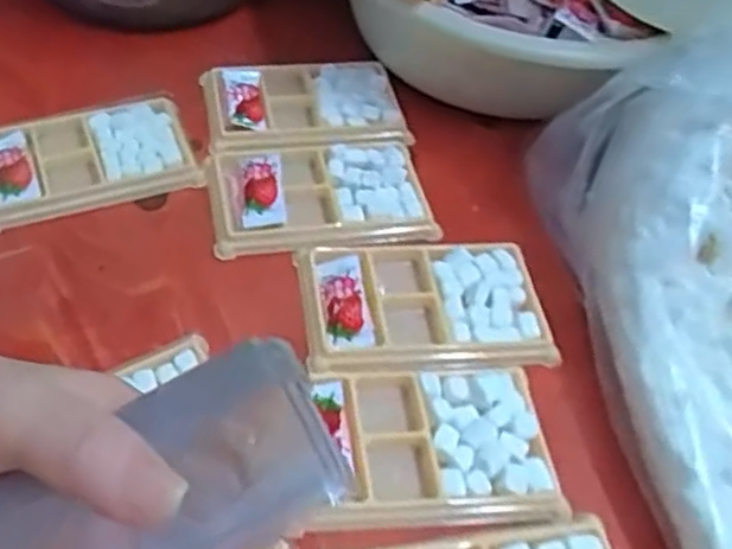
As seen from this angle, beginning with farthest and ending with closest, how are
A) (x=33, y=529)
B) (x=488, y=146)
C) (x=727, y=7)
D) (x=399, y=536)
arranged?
(x=488, y=146)
(x=727, y=7)
(x=399, y=536)
(x=33, y=529)

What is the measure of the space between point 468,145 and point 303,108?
117 millimetres

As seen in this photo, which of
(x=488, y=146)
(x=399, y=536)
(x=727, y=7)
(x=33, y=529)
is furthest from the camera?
(x=488, y=146)

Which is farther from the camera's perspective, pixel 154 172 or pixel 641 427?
pixel 154 172

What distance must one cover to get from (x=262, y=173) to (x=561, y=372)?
0.206m

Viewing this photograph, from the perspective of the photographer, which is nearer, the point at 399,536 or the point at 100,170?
the point at 399,536

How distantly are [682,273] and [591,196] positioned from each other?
0.075 m

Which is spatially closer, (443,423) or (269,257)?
(443,423)

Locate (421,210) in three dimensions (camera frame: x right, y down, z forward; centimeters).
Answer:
(3.2, -4.1, 46.8)

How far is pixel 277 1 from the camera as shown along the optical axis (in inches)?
22.64

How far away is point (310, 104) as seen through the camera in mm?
519

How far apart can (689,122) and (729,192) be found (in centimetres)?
4.1

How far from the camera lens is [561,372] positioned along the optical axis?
0.437 meters

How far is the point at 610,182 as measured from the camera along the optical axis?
0.442 meters

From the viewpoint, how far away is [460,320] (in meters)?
0.436

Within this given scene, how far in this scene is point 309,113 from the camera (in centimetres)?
52.0

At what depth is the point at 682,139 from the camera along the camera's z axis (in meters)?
0.426

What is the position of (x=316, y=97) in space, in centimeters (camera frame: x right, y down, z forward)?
(-3.6, -12.4, 51.6)

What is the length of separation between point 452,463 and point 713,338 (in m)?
0.153

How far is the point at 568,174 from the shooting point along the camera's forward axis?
1.585ft

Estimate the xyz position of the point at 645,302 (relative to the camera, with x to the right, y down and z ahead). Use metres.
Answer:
(0.135, 0.012, 0.399)

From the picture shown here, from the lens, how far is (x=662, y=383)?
391 millimetres

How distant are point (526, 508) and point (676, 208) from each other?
16.7 cm
